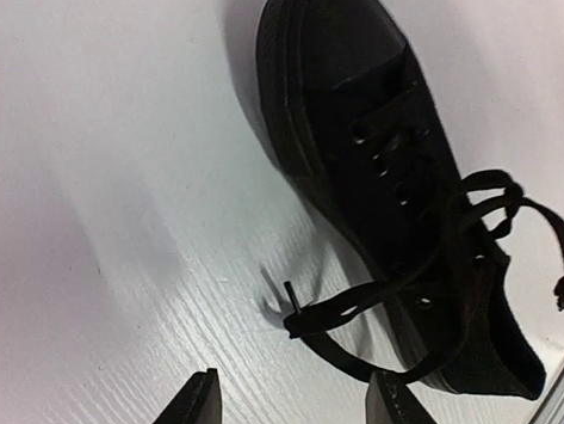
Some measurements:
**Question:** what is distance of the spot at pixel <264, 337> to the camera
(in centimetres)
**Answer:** 18.4 centimetres

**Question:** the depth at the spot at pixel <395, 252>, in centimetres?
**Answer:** 17.1 centimetres

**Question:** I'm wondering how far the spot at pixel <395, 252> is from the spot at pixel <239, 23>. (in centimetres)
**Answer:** 12.7 centimetres

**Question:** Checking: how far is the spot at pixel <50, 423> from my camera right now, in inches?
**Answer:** 5.4 inches

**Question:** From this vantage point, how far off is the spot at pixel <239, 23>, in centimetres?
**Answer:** 17.7 centimetres

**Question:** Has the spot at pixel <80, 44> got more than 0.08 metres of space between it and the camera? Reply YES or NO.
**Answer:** YES

